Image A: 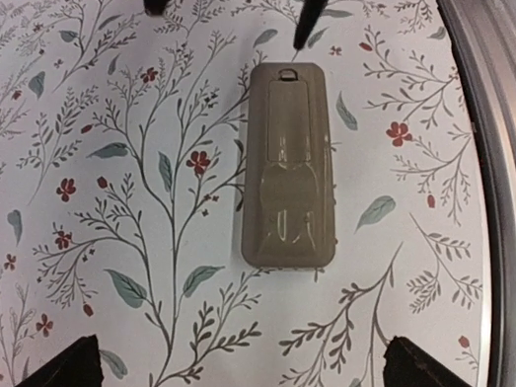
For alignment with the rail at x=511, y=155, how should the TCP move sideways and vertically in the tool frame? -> Right 0.193 m / up 0.029 m
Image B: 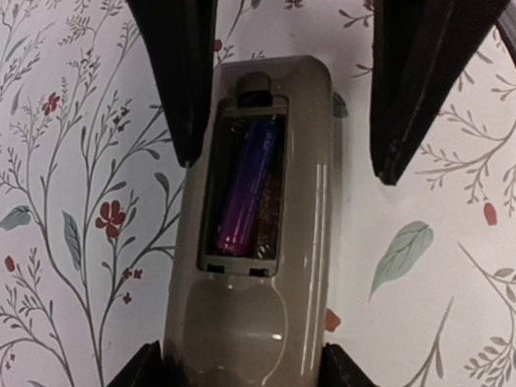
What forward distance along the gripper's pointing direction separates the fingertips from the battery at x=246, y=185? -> 0.028 m
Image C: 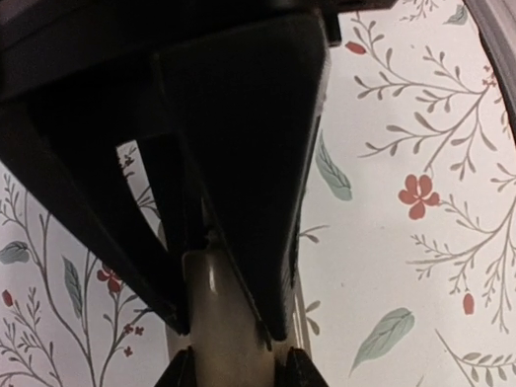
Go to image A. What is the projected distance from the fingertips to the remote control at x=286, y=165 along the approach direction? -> 0.104 m
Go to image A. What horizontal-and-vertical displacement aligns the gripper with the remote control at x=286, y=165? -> Right 0.023 m / up 0.023 m
